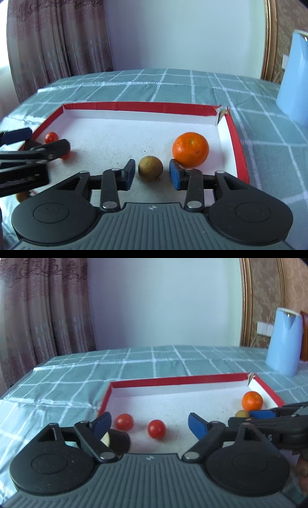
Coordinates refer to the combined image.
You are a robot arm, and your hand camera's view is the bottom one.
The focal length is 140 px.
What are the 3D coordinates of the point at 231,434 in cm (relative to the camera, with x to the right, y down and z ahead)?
(5.6, 3.7, 8.2)

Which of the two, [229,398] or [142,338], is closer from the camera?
[229,398]

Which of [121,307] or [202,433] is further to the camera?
[121,307]

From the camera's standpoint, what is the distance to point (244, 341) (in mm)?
839

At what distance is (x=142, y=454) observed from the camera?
62 mm

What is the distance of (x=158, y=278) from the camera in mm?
883

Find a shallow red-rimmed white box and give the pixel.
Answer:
[173,379]

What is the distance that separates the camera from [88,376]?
374 millimetres

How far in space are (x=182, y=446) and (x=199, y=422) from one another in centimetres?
8.6

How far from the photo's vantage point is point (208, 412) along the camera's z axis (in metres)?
0.231

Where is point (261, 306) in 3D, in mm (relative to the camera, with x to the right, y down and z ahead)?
(785, -521, 683)

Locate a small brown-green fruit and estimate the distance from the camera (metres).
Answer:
(242,413), 0.185 metres

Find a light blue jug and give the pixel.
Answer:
(284, 341)

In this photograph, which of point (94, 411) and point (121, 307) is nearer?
point (94, 411)

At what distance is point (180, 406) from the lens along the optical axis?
0.817 feet

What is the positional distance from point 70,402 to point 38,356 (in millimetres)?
670

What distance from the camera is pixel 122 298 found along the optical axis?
1.011 meters

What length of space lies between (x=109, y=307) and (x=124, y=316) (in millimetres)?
156

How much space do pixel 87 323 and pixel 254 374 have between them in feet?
4.208

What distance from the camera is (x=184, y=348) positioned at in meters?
0.557
